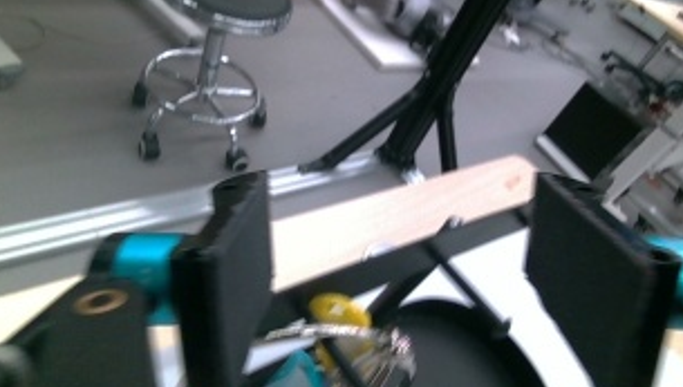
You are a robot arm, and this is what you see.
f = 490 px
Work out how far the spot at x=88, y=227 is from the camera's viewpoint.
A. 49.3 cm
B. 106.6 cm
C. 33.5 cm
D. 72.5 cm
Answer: B
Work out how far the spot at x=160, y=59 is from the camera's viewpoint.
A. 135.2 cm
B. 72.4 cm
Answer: A
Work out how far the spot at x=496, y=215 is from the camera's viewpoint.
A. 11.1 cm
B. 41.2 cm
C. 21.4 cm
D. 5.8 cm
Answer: C
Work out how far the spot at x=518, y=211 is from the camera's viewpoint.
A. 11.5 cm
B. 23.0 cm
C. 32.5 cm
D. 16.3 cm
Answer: B
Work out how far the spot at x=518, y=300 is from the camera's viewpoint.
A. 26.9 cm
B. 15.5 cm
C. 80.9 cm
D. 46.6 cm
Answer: D
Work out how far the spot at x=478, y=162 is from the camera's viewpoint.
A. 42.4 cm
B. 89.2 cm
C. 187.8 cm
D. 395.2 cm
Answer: C
